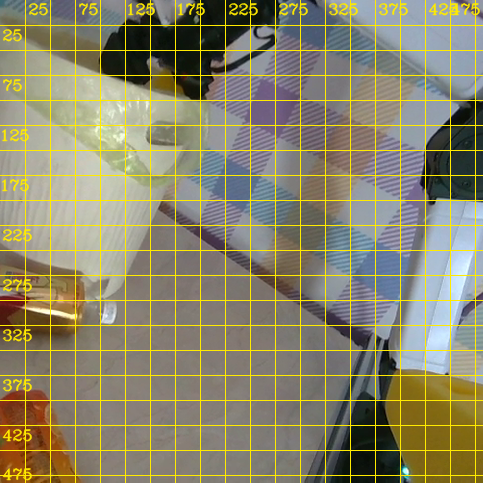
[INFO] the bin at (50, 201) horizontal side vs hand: Left
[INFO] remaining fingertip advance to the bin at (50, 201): 342 mm
